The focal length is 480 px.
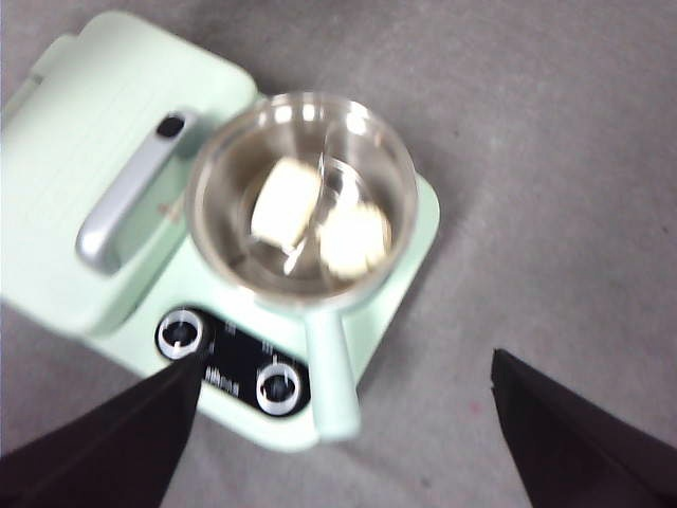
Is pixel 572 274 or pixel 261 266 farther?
pixel 572 274

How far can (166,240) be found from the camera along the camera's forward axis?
0.376 metres

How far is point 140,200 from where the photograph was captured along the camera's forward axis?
0.336 meters

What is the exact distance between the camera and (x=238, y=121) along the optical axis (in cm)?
31.9

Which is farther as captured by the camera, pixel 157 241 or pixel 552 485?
pixel 157 241

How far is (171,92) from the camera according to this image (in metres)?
0.385

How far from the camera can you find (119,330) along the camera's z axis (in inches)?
14.78

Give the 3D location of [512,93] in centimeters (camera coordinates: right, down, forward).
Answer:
(17.3, -16.6, 50.0)

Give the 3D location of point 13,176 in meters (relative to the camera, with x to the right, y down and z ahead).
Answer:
(-0.257, -0.059, 0.368)

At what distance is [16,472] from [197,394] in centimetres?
4.9

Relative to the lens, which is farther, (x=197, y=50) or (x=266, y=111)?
(x=197, y=50)

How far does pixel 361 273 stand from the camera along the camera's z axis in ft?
1.047

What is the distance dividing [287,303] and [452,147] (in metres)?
0.273

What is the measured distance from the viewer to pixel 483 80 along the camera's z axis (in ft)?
1.649

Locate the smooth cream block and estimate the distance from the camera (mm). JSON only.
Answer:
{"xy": [287, 204], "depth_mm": 331}

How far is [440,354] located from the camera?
433mm

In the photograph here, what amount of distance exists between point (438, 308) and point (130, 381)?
28.2cm

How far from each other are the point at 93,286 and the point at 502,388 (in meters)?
0.325
